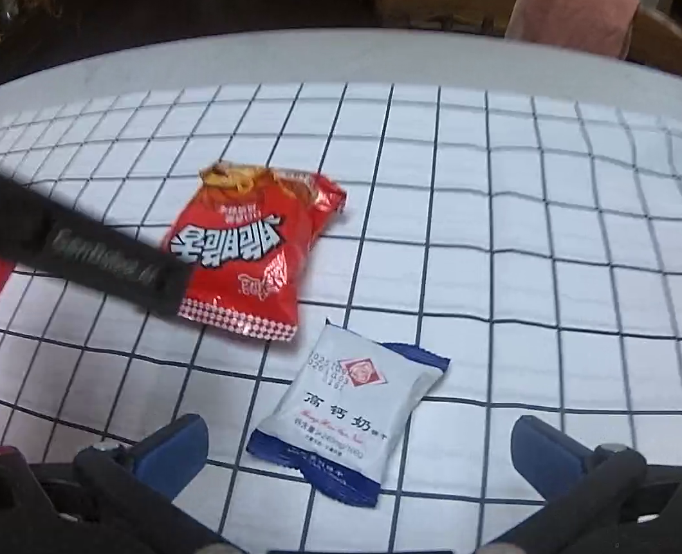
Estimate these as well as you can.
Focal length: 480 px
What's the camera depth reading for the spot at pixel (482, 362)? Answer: About 23.0 centimetres.
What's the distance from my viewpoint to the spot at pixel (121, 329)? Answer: Approximately 26.0 centimetres.
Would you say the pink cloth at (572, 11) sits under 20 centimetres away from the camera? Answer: Nope.
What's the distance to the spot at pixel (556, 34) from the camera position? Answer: Close to 51.7 centimetres.
